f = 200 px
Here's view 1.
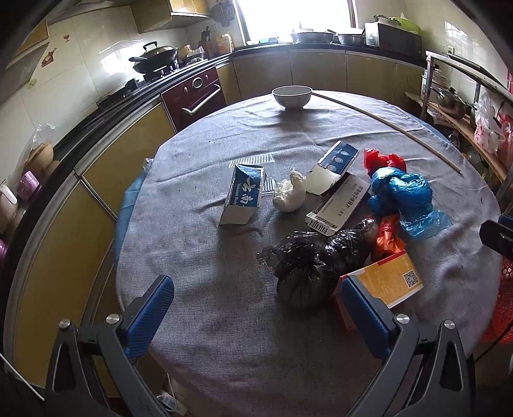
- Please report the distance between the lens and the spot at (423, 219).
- The depth is 15.0 centimetres.
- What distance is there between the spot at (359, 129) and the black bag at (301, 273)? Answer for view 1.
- 40.0 centimetres
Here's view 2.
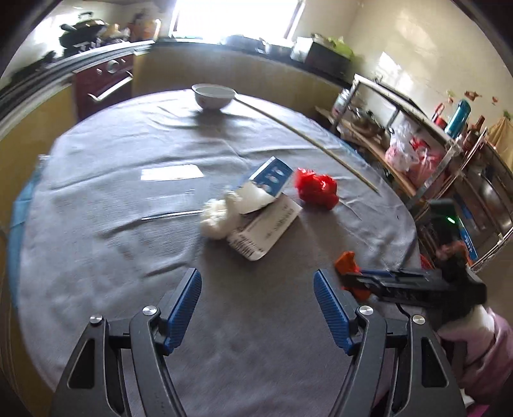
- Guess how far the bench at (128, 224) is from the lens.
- I'd estimate 20.3 centimetres.
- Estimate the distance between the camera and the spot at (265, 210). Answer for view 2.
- Its depth is about 25.8 centimetres.
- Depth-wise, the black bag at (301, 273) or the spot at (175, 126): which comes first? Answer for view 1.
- The black bag at (301, 273) is closest.
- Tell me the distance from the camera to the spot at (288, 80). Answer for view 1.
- Roughly 120.8 centimetres from the viewpoint.
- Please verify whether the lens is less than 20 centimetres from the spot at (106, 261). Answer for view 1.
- nope
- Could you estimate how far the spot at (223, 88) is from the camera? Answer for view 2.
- About 45.8 centimetres from the camera.
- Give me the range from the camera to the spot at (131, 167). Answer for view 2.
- Close to 26.0 centimetres.
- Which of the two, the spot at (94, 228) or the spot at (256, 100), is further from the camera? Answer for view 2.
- That's the spot at (256, 100).
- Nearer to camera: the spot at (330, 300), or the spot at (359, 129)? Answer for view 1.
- The spot at (330, 300) is closer to the camera.
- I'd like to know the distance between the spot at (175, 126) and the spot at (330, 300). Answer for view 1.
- My estimate is 77.7 centimetres.
